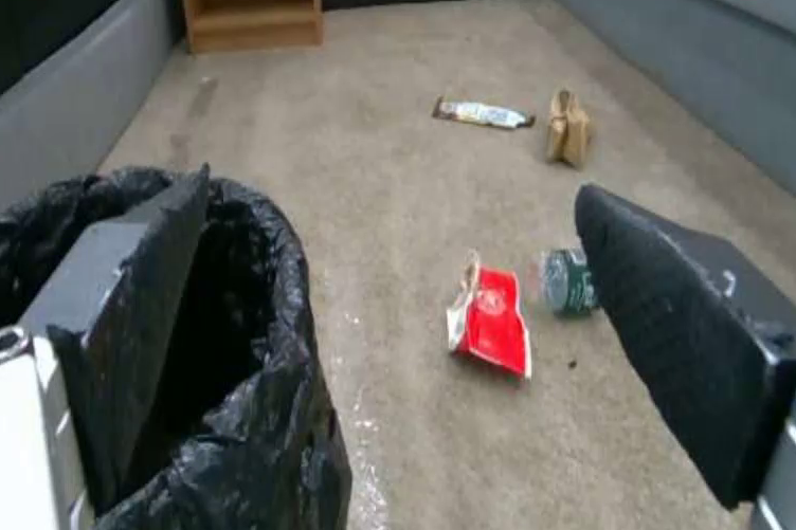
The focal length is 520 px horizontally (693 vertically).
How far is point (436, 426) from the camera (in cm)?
57.2
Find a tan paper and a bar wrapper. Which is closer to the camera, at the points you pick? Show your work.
Tan paper: pixel (567, 117), depth ≈ 94.4 cm
Bar wrapper: pixel (486, 322), depth ≈ 62.9 cm
Compare the depths: 62.9 < 94.4
Closer to the camera: bar wrapper
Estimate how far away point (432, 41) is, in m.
1.516
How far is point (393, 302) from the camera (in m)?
0.719
